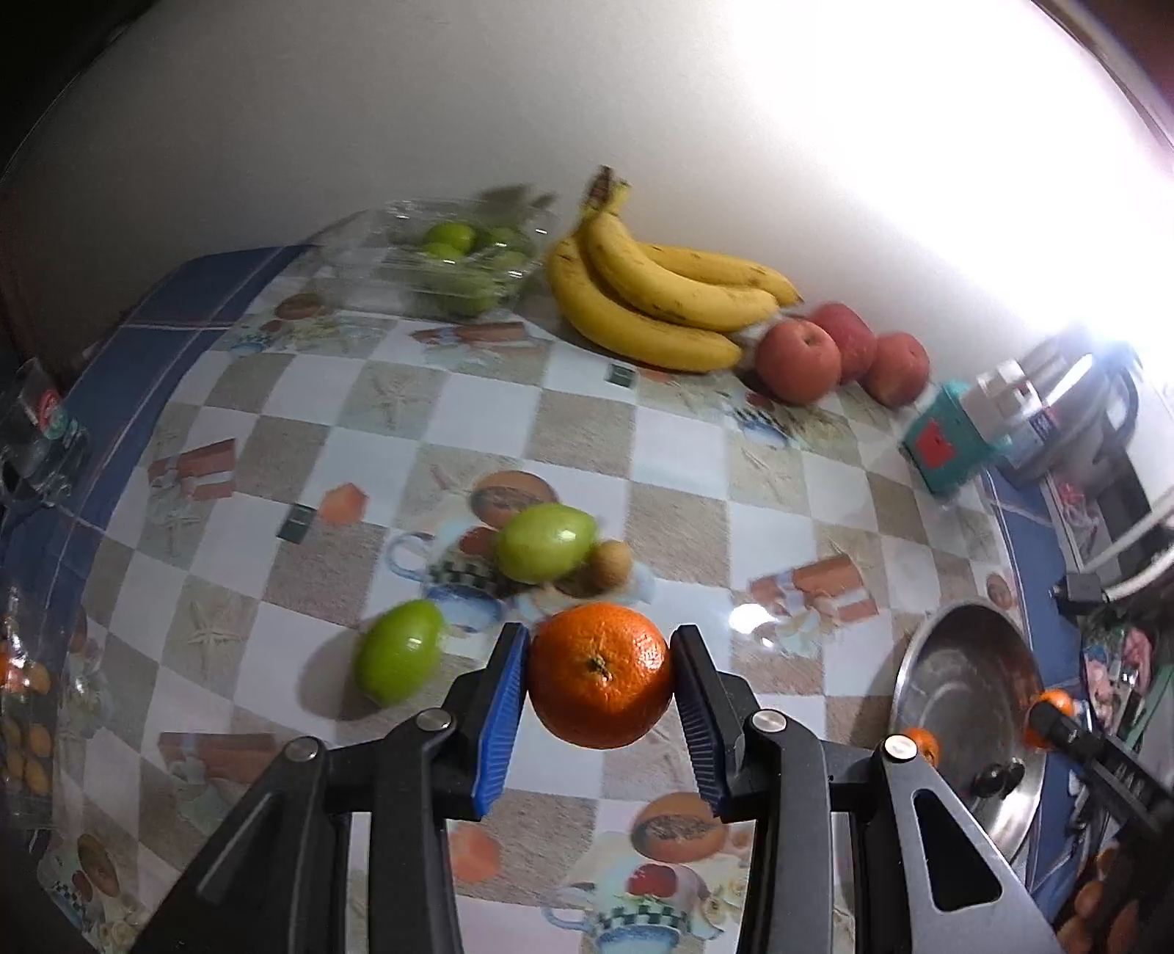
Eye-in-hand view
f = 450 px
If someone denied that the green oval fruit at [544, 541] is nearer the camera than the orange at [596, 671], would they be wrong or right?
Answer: right
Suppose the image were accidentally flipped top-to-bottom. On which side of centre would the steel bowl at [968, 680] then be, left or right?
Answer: right
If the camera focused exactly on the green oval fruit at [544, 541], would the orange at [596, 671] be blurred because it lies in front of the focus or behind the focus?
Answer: in front of the focus
